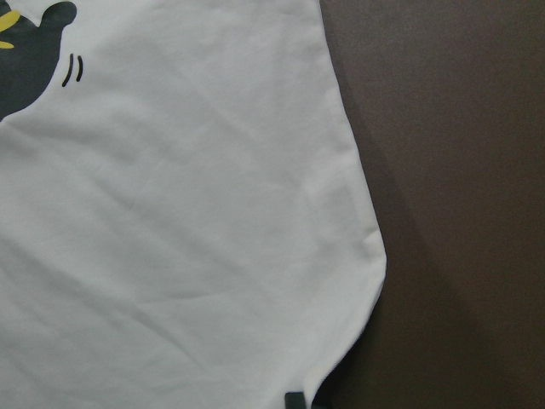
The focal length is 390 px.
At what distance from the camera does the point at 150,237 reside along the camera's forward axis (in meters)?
0.236

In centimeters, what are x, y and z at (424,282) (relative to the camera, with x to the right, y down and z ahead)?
(8.0, 4.2, 20.8)

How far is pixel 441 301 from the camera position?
20.5 cm

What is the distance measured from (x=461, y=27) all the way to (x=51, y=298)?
0.288 metres

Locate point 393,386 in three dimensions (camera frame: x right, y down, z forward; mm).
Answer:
(63, 96, 207)

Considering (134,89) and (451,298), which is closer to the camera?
(451,298)

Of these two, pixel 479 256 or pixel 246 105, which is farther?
pixel 246 105

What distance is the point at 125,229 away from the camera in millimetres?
240

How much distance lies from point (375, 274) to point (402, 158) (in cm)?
6.5

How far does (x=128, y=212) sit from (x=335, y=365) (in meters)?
0.148

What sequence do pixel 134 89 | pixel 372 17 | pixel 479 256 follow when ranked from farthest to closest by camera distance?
pixel 134 89 → pixel 372 17 → pixel 479 256

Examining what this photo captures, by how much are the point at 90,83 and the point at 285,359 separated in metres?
0.206

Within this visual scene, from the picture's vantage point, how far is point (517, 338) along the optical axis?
0.198 metres

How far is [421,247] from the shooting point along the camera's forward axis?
0.687 feet

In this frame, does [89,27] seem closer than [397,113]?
No

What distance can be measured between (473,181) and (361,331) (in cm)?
9.8

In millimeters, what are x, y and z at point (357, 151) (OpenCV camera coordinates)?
(46, -29, 219)

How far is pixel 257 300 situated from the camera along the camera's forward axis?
223mm

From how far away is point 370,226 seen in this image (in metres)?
0.215

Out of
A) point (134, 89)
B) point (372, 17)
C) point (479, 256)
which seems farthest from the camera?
point (134, 89)

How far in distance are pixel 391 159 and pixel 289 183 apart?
5.8cm

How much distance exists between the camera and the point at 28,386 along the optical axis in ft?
0.800

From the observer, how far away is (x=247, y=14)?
237mm
